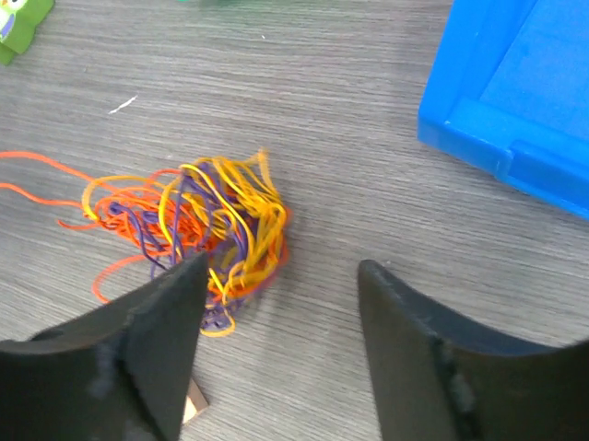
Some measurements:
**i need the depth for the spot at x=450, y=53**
5.7 inches.

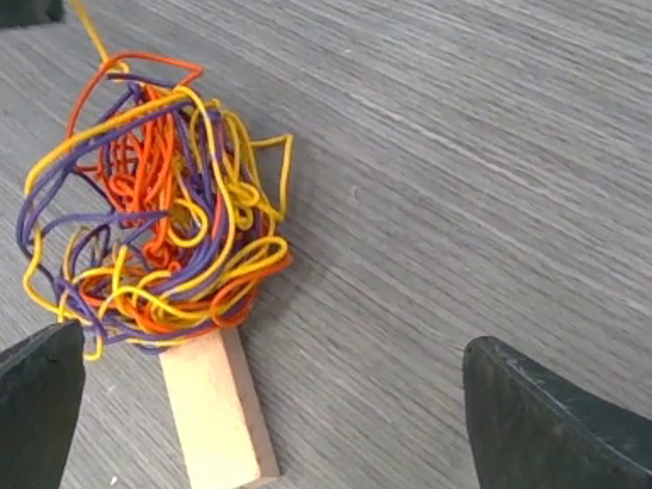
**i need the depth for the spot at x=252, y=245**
8.8 inches.

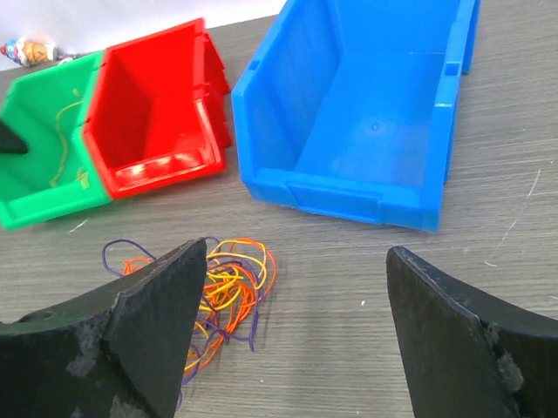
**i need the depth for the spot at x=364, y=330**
10.4 inches.

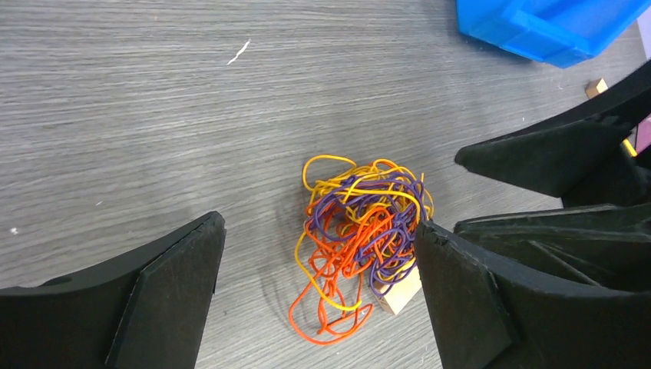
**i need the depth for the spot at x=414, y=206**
8.5 inches.

